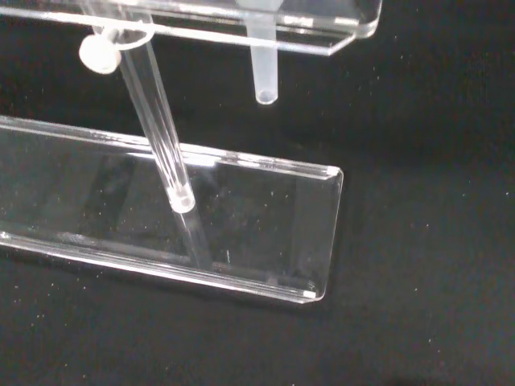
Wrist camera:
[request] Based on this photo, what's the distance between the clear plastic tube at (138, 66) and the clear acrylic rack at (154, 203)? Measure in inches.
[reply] 5.0 inches
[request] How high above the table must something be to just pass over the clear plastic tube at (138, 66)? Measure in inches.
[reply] 5.3 inches
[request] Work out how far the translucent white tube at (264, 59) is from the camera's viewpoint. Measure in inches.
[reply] 7.9 inches
